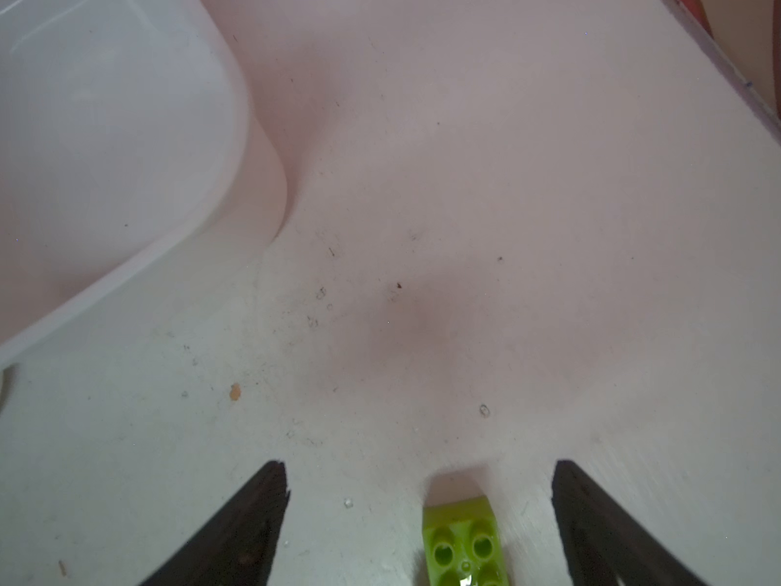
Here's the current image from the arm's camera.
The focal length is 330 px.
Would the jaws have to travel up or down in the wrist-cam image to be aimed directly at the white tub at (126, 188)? Up
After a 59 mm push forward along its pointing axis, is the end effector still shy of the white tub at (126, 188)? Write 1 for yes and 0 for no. 1
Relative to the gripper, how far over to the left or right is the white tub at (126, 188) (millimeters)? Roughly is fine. 160 mm left
